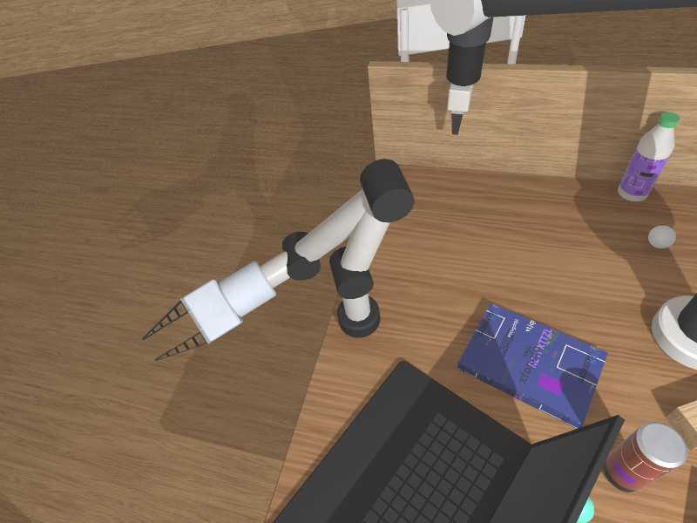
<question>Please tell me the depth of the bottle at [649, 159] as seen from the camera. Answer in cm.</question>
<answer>86.2</answer>
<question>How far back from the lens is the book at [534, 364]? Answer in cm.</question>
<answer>72.6</answer>
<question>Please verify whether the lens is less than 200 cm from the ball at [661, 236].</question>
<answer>yep</answer>
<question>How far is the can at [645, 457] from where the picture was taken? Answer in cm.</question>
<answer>53.1</answer>
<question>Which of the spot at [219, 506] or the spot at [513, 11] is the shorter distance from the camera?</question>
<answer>spot at [513, 11]</answer>
